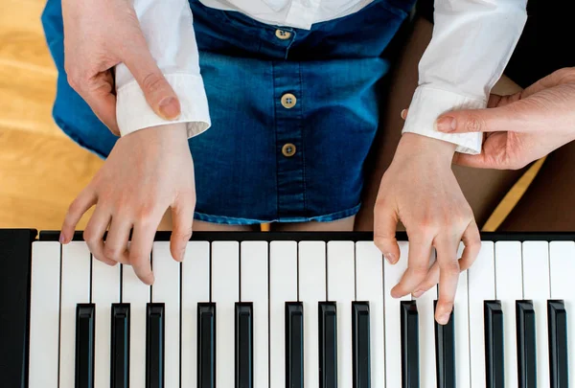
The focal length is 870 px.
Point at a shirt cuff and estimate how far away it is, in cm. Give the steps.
Pixel: (149, 118)
Edge pixels: (116, 110), (207, 102)
Size in the image = √((207 − 116)² + (110 − 102)²) = 91 px
Actual size ≈ 6.9 cm
Depth = focal length × actual size ÷ size in the image = 870 × 6.9 ÷ 91 = 66.0 cm
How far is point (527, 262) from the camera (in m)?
0.671
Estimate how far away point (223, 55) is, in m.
0.785
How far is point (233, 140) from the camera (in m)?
0.798
